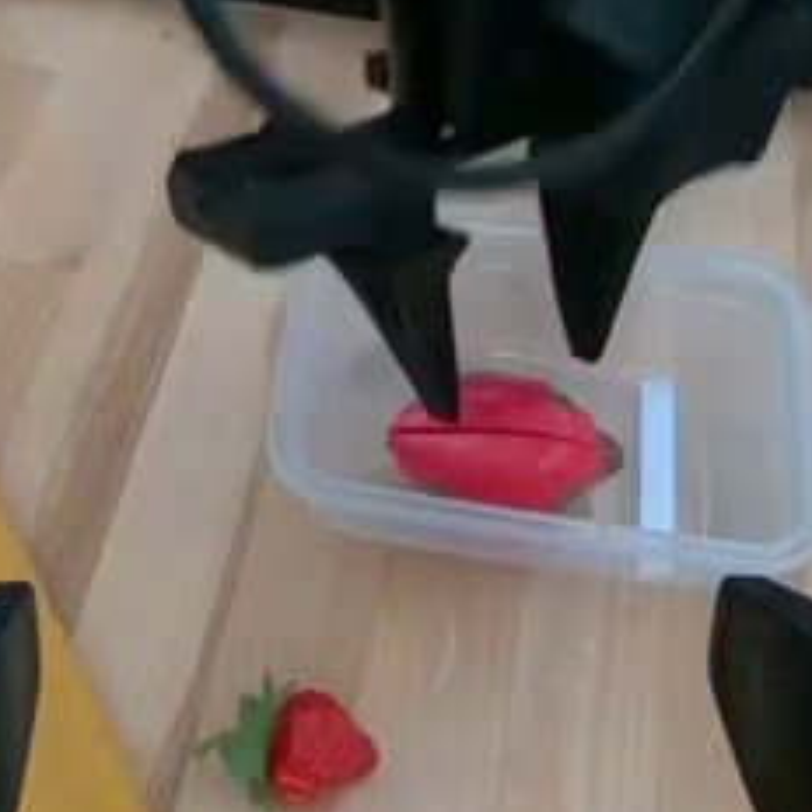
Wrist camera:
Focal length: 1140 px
Viewed upside down, would the strawberry located at x=295, y=747 look higher in the photo than the red toy fruit located at x=526, y=449?
A: no
B: yes
B
Turn the image upside down: which of the strawberry located at x=295, y=747 or the red toy fruit located at x=526, y=449 would now appear higher?
A: the strawberry
B: the red toy fruit
A
If the red toy fruit located at x=526, y=449 tows the strawberry located at x=295, y=747 behind it, which way is the pair heading in the image, right or left?
A: left
B: right
B
If the strawberry located at x=295, y=747 is handed over to where the red toy fruit located at x=526, y=449 sits, which way does it travel in the image, left or right?
A: left
B: right
B
